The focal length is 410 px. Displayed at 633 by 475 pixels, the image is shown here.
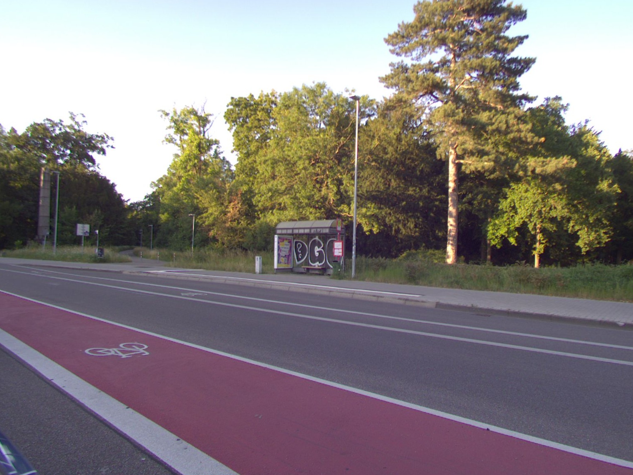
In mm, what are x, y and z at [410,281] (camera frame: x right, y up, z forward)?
(4068, -1824, 17715)

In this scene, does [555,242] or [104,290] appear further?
[555,242]

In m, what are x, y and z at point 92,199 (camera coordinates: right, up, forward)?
(-32.33, 5.26, 59.90)

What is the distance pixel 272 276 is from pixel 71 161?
51.9 meters

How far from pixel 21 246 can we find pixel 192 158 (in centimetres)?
2748

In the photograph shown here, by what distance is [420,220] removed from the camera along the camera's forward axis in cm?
5404

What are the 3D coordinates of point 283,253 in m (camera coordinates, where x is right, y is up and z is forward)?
(-1.90, -0.91, 23.98)

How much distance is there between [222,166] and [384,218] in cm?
3022

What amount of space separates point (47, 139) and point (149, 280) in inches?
2028

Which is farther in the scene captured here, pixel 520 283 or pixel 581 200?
pixel 581 200

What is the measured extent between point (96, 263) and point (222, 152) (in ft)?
112

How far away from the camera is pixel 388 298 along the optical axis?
1300cm

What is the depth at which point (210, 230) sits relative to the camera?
38.5 meters

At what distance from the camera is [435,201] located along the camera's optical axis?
4691 centimetres

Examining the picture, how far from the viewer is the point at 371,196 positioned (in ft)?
143

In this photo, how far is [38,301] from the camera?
11.4m

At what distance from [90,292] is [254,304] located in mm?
6093

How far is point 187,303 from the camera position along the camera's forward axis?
1146 cm

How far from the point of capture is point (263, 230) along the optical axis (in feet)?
108

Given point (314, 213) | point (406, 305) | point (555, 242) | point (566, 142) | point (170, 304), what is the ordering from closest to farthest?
point (170, 304) → point (406, 305) → point (314, 213) → point (566, 142) → point (555, 242)

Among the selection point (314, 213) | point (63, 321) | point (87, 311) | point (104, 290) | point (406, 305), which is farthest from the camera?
point (314, 213)

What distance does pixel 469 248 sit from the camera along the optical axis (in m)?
55.9
